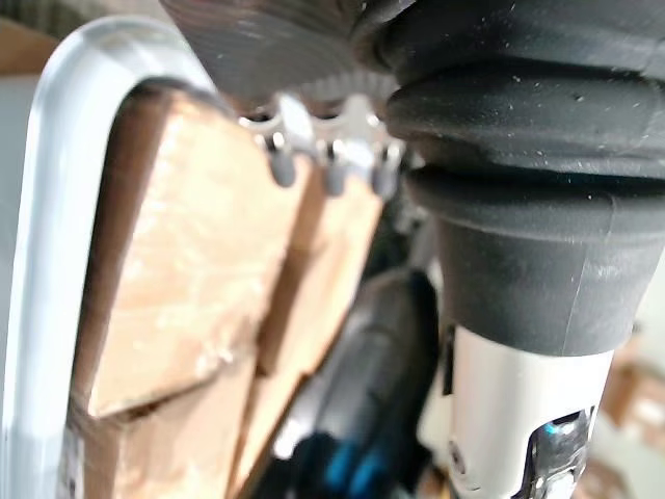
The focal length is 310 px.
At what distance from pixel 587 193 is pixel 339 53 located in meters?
0.060

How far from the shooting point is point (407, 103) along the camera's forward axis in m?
0.062

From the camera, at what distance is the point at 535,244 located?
6.1 cm

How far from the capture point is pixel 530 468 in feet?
0.271

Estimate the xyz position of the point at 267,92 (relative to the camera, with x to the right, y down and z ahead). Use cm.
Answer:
(-2.2, -4.9, 9.2)

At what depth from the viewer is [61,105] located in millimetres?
124

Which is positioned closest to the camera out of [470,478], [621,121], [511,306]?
[621,121]

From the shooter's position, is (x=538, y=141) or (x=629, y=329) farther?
(x=629, y=329)

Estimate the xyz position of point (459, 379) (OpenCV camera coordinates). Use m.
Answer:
(0.033, 0.035, 0.090)

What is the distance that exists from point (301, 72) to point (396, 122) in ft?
0.106

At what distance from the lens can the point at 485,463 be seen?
0.307 ft

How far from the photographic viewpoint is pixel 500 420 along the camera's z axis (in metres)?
0.083

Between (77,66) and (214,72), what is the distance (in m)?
0.086

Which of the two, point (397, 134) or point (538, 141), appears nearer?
point (538, 141)

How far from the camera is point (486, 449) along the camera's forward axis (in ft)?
0.295

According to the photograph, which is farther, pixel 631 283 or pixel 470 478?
pixel 470 478

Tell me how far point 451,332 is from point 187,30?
100mm

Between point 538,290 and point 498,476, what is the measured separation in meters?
0.064

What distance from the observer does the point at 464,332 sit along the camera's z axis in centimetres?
8.2

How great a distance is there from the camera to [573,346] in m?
0.071

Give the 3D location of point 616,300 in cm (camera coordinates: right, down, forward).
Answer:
(5.8, 0.9, 6.7)

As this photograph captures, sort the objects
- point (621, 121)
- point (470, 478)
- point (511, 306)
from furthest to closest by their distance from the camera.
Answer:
point (470, 478)
point (511, 306)
point (621, 121)
